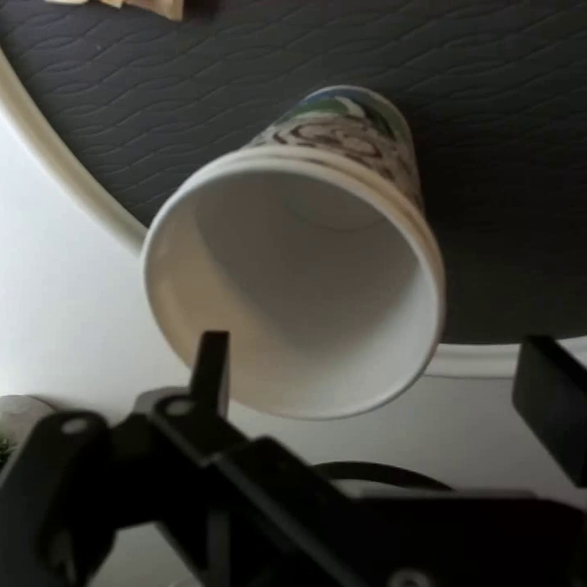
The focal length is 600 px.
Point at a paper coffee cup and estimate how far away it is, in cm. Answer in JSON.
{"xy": [290, 258], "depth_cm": 24.6}
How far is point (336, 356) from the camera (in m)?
0.202
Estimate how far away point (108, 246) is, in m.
0.350
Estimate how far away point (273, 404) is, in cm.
19.1
